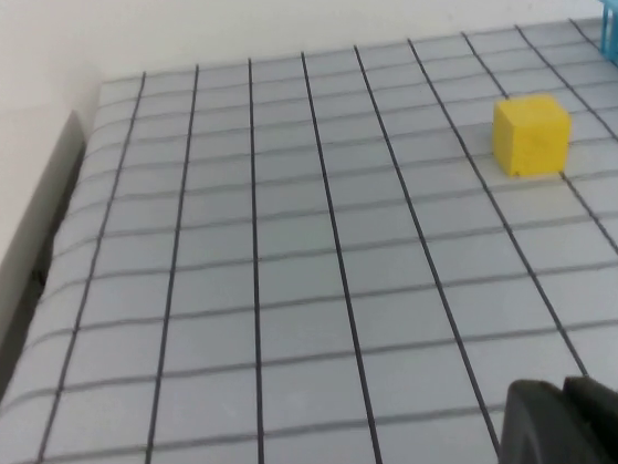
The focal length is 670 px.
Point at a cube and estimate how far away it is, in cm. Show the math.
Position in the image: (530, 135)
Edges: (531, 94), (531, 175)
Size in pixels = 175 - 94 = 81 px
Physical size ≈ 5.4 cm
Depth = focal length * physical size / size in pixels = 670 * 5.4 / 81 = 44.7 cm
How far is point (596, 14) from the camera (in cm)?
65.7
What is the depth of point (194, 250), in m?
0.425
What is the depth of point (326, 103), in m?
0.571
